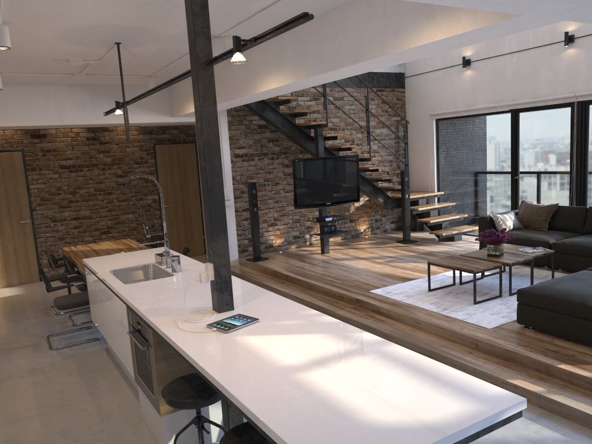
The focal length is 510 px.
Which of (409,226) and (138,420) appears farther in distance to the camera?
(409,226)

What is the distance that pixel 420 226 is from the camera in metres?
9.62

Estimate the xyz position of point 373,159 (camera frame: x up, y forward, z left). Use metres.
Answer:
(1.28, 9.40, -1.42)

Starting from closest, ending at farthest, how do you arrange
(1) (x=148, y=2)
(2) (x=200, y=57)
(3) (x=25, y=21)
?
1. (2) (x=200, y=57)
2. (1) (x=148, y=2)
3. (3) (x=25, y=21)

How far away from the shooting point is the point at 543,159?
7.54 meters

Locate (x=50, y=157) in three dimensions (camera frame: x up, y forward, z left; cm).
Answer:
(116, 824, 395)

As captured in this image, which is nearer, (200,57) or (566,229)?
(200,57)

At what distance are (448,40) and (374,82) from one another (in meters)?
6.35

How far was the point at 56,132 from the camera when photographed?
8.25 m

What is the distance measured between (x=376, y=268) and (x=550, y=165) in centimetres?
305

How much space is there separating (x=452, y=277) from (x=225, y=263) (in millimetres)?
3582

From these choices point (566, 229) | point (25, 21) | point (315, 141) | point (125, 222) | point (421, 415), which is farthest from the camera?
point (125, 222)

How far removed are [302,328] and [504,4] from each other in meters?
1.72

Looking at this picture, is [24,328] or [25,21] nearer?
[25,21]

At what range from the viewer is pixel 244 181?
8.11m

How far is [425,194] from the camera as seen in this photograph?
8.94m

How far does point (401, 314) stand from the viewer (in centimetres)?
498

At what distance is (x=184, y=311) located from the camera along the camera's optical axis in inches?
116

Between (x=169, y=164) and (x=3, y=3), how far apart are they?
19.6 feet

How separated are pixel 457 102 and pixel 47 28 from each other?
664 cm

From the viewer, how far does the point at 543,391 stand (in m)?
3.49

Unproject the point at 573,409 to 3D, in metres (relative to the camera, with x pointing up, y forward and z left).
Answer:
(-1.14, 3.26, -1.76)

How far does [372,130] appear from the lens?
8112mm
